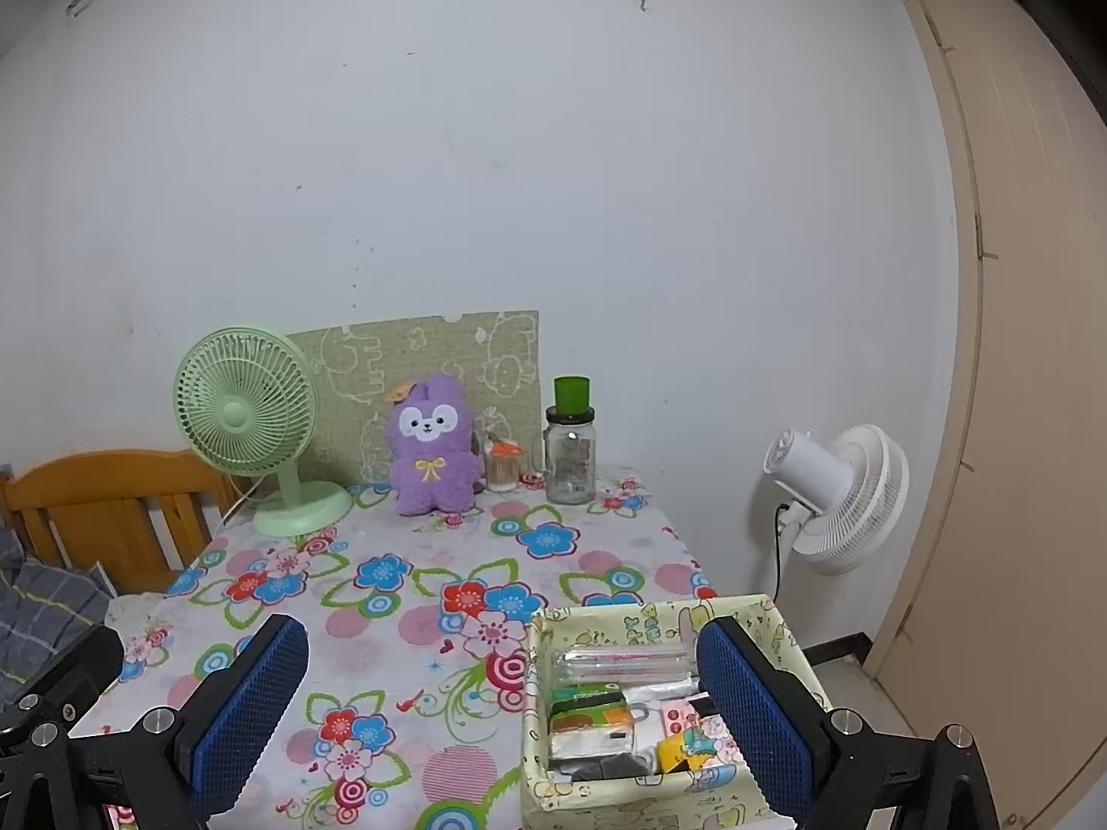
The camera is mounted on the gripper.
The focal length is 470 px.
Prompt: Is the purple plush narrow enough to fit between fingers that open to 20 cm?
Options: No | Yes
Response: Yes

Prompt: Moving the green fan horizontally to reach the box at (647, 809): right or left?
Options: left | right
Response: right

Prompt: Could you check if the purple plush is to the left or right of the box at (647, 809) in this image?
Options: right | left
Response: left

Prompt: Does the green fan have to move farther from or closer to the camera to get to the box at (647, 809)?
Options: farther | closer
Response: closer

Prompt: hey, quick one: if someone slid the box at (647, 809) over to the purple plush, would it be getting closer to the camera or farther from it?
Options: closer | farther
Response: farther

